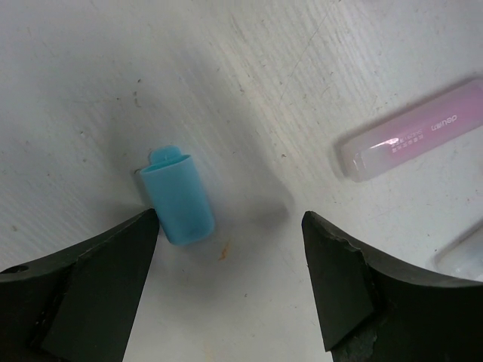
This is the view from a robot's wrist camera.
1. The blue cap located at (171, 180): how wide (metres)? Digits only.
0.024
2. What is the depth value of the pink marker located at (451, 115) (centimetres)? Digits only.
14.2
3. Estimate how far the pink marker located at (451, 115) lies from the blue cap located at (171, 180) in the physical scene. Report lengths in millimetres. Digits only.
137
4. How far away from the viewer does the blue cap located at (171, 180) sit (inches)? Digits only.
5.1
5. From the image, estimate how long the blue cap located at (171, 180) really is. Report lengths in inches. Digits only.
1.8
